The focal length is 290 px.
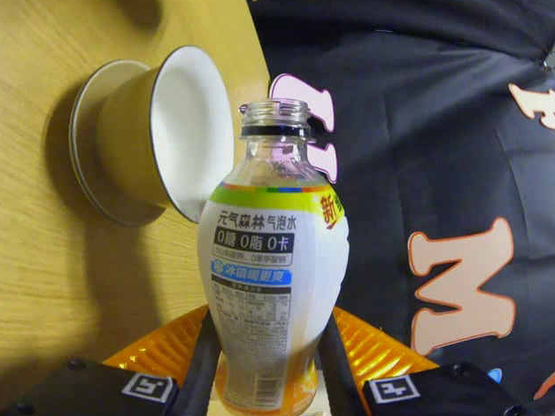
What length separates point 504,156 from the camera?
70.0cm

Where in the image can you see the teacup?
(172, 126)

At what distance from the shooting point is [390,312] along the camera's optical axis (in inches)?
25.42

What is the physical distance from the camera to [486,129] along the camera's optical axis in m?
0.75

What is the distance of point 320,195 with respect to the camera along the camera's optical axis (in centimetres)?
10.2

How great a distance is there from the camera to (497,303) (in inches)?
21.50

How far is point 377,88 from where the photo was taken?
0.88 metres

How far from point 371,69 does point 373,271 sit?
791mm

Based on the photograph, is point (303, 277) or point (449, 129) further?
point (449, 129)

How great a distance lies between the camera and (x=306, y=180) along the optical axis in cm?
10.4

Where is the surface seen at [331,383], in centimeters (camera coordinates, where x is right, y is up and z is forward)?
(2.0, -7.5, 8.6)

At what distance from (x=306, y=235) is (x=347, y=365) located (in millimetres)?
60

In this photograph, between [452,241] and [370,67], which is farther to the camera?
[370,67]

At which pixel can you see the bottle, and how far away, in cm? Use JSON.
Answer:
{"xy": [273, 259], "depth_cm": 9.1}

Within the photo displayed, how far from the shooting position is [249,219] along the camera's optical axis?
0.304 ft

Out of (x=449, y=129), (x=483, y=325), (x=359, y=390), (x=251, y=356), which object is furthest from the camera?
(x=449, y=129)

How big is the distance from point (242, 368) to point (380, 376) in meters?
0.07

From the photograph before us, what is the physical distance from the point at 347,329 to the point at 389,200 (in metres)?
0.72

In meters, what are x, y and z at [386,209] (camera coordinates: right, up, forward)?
(0.310, -0.008, 0.764)
